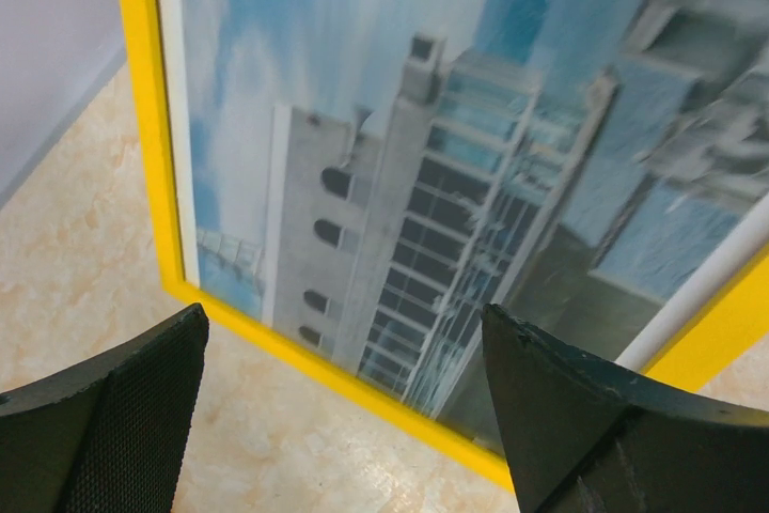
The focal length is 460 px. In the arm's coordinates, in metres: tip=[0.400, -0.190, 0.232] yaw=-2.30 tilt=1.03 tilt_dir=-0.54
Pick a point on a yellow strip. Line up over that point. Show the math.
Yellow strip: at (748, 309)
Going straight down, the gripper lands at: (410, 318)
Error right in the picture ≈ 0.144 m
Error up in the picture ≈ 0.004 m
Picture right, in the arm's axes = (cos(yaw), sin(yaw)) = (cos(-2.30), sin(-2.30)) = (-0.666, -0.746)
Picture up, in the arm's axes = (-sin(yaw), cos(yaw)) = (0.746, -0.666)
Move = error right × picture right + error up × picture up = 0.144 × (-0.666, -0.746) + 0.004 × (0.746, -0.666) = (-0.093, -0.110) m
New position = tip + move = (0.400, -0.190) + (-0.093, -0.110) = (0.307, -0.300) m
Distance to move = √((-0.093)² + (-0.110)²) = 0.144 m
Already lined up (within 0.02 m)? 0.144 ≥ 0.02, so no
